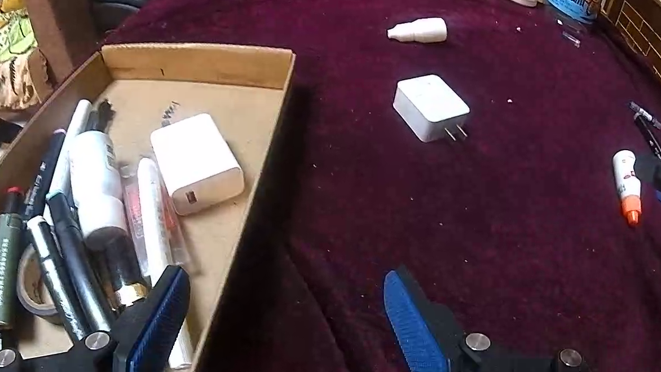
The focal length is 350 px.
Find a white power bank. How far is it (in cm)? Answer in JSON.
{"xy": [196, 171], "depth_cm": 20.1}
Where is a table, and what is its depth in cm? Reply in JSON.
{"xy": [489, 269], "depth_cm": 18.5}
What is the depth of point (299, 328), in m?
0.169
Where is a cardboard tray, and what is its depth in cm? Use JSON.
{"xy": [201, 60], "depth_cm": 28.9}
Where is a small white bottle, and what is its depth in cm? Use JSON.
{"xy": [417, 30], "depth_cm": 32.9}
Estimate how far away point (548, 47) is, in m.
0.351
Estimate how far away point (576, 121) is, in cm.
26.4
